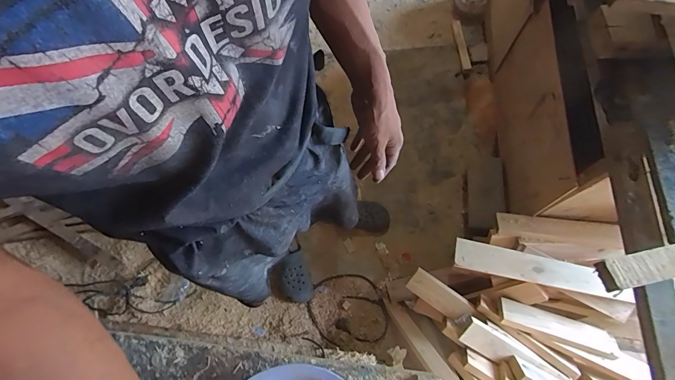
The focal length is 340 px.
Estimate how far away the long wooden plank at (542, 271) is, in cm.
94.7
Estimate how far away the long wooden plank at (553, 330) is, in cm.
98.1
